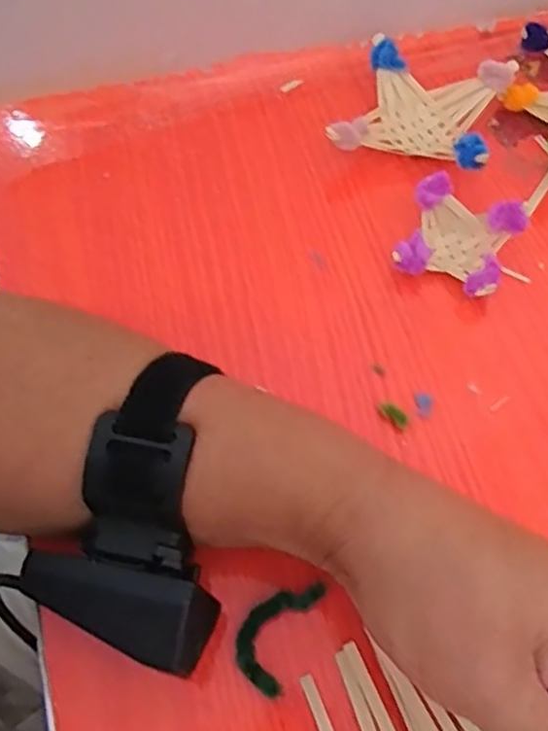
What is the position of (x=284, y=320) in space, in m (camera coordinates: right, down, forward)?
(0.005, -0.023, 0.337)

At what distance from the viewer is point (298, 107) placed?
417 mm

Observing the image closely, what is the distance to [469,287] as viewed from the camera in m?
0.329

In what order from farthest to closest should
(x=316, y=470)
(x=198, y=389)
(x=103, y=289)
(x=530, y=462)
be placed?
1. (x=103, y=289)
2. (x=530, y=462)
3. (x=198, y=389)
4. (x=316, y=470)

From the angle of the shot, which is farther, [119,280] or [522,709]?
[119,280]

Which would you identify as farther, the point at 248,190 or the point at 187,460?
the point at 248,190

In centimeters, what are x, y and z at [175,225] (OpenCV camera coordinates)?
(-5.4, -7.6, 36.6)

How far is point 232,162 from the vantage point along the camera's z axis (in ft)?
1.280

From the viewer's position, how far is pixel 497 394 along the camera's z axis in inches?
12.42

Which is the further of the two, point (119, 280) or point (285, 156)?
point (285, 156)

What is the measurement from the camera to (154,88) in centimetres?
40.0

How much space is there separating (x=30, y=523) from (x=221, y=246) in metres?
0.168

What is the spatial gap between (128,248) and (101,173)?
0.203 feet

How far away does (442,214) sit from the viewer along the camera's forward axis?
1.160 feet

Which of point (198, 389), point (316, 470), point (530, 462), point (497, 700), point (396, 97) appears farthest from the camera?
point (396, 97)

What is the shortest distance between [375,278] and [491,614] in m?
0.196

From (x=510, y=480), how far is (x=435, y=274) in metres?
0.112

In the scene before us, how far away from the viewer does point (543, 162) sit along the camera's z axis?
386 millimetres

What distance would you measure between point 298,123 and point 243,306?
5.54 inches

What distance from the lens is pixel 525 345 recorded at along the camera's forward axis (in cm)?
32.6

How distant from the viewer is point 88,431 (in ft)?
0.793

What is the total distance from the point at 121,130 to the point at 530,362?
26.8cm

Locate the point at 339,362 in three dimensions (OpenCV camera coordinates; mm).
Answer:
(32, -2, 325)
